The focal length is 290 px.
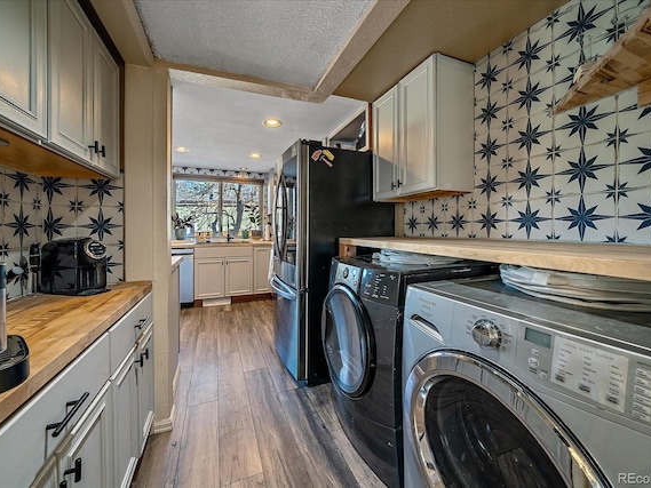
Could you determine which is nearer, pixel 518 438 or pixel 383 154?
pixel 518 438

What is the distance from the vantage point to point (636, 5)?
1.08 m

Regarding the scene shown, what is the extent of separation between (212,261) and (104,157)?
2.94 metres

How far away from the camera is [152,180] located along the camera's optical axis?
1591 millimetres

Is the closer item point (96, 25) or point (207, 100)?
point (96, 25)

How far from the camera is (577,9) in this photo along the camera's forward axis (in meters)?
1.26

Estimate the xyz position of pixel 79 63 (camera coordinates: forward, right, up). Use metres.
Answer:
(1.16, -1.00, 0.73)

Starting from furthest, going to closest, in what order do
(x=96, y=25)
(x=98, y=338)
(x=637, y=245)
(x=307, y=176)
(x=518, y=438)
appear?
(x=307, y=176) > (x=96, y=25) > (x=637, y=245) > (x=98, y=338) > (x=518, y=438)

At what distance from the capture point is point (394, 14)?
4.21ft

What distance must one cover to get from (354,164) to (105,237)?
1.61 meters

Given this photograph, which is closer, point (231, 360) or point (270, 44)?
point (270, 44)

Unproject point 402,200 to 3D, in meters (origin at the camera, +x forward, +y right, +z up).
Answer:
(2.18, 0.58, 0.33)

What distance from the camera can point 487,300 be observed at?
0.86m

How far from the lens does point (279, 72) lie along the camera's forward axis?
1.78m

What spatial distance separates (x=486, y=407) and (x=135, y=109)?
2054mm

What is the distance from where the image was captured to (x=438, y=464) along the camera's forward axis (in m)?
0.93

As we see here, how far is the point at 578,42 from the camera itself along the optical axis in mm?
1261

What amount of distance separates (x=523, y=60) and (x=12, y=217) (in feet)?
8.31

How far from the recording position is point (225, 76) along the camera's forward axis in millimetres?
1771

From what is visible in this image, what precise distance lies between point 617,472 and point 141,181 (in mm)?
2012

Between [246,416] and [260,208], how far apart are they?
393 cm

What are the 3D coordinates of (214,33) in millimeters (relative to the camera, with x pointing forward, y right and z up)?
(1438, -555, 1053)

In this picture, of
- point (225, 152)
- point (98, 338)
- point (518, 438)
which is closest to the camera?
point (518, 438)
